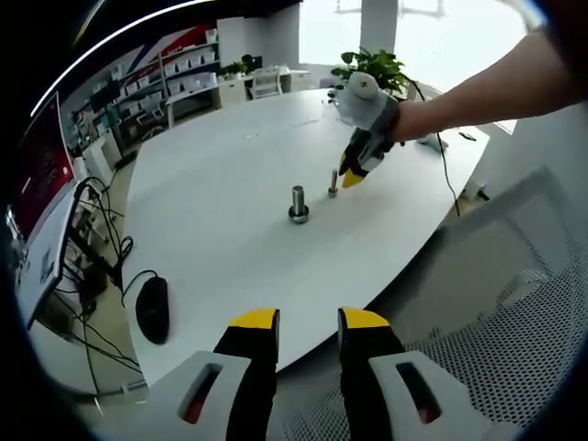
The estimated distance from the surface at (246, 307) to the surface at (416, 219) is 35 cm.
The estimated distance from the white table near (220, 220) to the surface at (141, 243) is 20 cm.
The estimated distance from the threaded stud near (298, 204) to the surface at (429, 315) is 27 cm.
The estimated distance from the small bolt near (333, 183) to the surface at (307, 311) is 24 cm.
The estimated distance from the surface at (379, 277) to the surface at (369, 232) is 9 cm.
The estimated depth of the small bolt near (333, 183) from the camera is 37 cm.
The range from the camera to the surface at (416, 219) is 35 cm.
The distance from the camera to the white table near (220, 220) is 35 cm.
